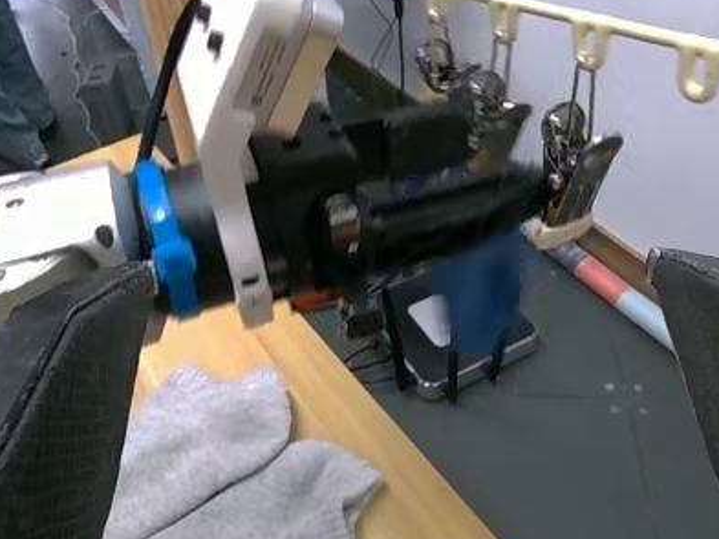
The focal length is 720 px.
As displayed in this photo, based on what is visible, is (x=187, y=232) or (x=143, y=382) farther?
(x=143, y=382)

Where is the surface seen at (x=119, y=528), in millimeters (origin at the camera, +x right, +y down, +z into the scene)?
(-118, 127, 357)

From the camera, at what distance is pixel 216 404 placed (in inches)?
15.84

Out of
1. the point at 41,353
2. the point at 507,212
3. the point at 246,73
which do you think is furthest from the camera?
the point at 507,212

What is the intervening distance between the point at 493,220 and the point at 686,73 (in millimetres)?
71

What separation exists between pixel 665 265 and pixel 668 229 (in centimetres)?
114.3

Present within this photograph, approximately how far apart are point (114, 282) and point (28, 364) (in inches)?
0.87

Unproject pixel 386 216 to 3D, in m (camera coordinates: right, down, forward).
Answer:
(0.008, -0.016, 0.210)

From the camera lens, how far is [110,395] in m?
0.089

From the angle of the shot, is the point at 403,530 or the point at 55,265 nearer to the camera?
the point at 55,265

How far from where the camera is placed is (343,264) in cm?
21.1

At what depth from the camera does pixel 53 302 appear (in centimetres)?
8.1

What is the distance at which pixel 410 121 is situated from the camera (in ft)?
0.709

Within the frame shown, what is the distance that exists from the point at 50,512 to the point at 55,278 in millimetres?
127

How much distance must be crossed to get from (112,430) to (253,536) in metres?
0.285

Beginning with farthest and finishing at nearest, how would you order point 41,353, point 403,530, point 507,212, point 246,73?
point 403,530 > point 507,212 > point 246,73 > point 41,353

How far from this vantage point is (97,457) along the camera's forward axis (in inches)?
3.29

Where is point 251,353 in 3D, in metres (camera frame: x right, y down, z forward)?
(-0.065, 0.050, 0.431)

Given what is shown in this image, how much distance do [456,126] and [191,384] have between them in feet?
0.849

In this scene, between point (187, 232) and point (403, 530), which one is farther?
point (403, 530)

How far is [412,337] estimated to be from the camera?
45.64 inches

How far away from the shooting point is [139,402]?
1.352 ft

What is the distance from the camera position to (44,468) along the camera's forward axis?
0.069 metres
